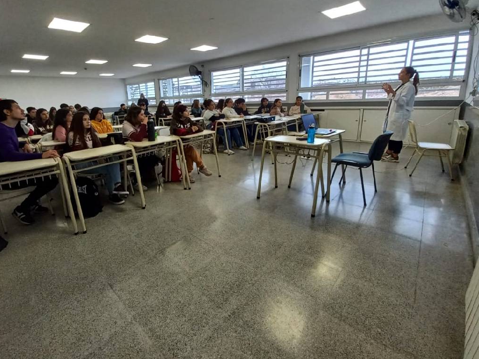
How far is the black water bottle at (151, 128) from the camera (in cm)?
278.1
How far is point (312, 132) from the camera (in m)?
2.291
